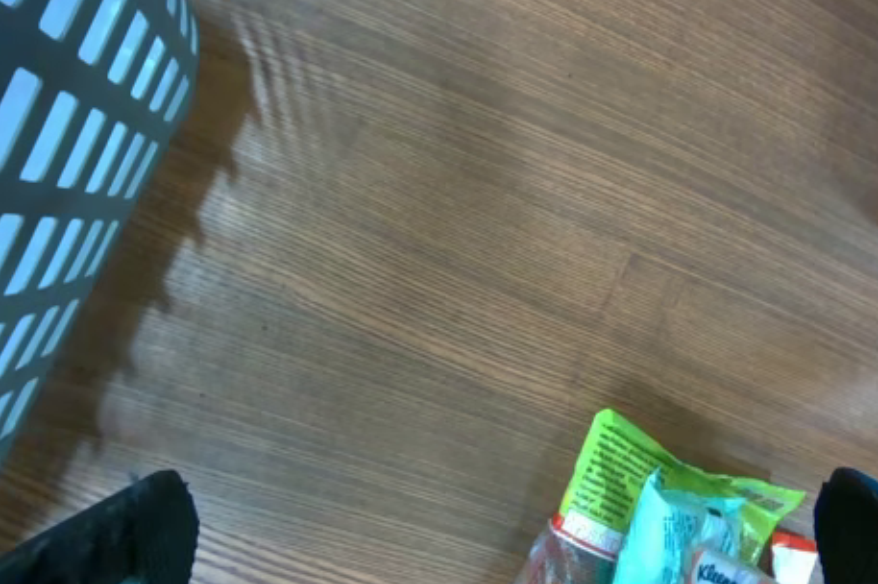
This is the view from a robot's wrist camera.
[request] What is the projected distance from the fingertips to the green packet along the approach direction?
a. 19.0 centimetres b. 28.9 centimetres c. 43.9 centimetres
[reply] a
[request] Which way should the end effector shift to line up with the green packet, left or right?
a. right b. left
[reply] a
